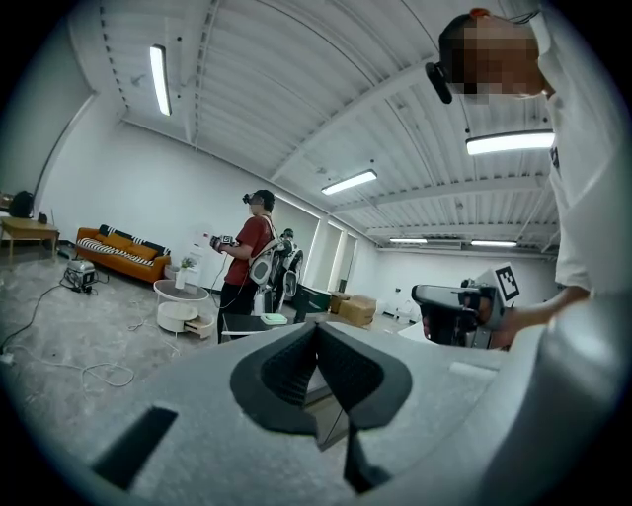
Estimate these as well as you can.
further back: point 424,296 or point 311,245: Point 311,245
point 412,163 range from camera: 187 cm
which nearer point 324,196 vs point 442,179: Point 442,179
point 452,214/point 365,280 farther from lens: Point 365,280
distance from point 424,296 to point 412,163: 254 cm
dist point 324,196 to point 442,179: 265 cm
